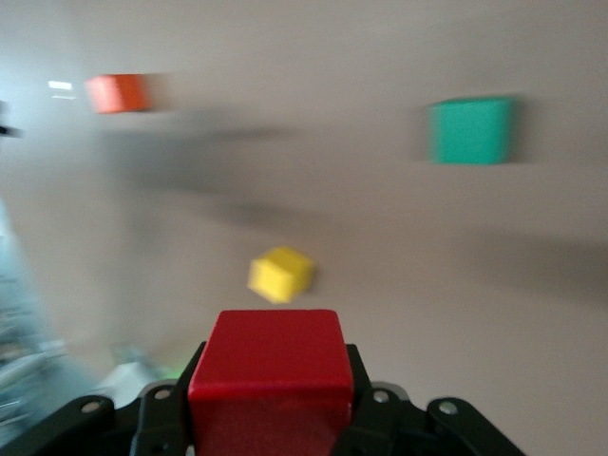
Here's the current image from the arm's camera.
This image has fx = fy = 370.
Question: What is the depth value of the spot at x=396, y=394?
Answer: Estimated at 0.114 m.

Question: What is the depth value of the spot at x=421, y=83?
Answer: Estimated at 0.329 m.

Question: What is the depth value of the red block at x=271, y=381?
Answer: Estimated at 0.113 m.

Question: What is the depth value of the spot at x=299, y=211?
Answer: Estimated at 0.456 m.

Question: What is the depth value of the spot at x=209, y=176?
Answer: Estimated at 0.519 m.

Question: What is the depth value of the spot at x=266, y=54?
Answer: Estimated at 0.404 m.

